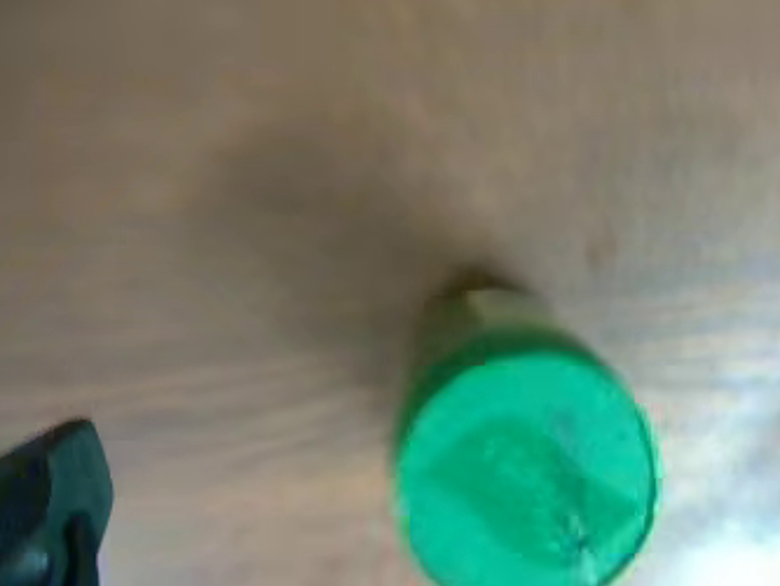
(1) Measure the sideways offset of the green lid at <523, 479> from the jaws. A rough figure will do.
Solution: right: 1 centimeter
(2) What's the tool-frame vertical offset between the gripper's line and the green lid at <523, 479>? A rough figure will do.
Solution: down: 7 centimeters
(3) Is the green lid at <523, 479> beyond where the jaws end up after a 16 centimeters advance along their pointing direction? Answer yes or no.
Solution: no
